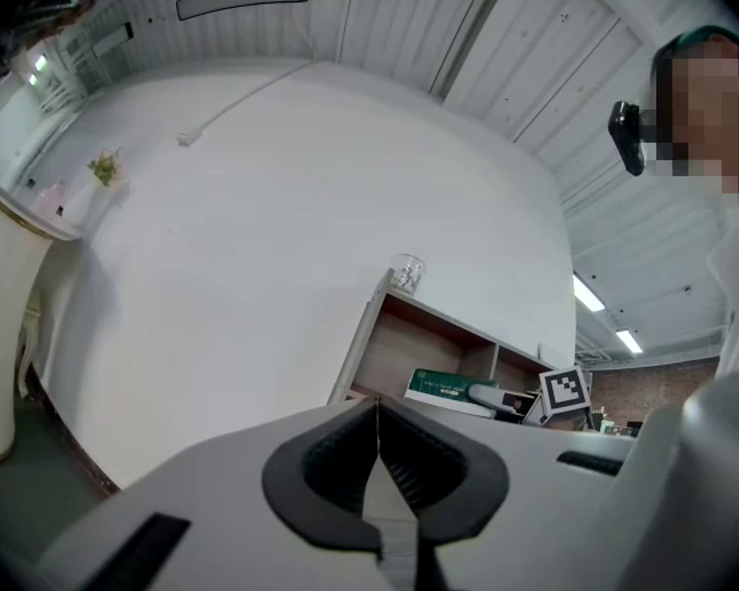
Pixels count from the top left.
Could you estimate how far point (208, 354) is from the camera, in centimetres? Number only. 42.6
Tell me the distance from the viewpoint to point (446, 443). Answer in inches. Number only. 2.3
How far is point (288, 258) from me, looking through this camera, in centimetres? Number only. 53.7
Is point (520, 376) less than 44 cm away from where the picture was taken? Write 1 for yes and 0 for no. 0
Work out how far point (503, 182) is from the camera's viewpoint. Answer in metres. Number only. 0.879
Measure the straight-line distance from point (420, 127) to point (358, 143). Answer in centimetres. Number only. 42.6
